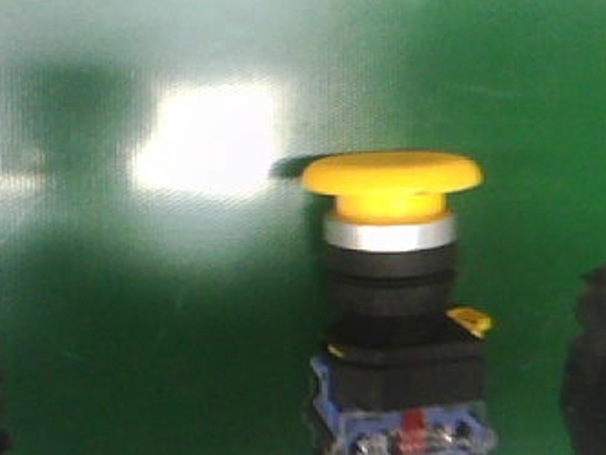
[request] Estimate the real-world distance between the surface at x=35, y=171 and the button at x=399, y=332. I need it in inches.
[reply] 3.3 in
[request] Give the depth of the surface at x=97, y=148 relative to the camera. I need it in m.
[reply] 0.191 m
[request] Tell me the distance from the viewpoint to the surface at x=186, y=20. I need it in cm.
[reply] 19.0 cm
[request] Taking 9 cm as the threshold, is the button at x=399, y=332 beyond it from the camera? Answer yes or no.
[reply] Yes
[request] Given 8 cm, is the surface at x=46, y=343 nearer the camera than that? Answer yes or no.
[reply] No
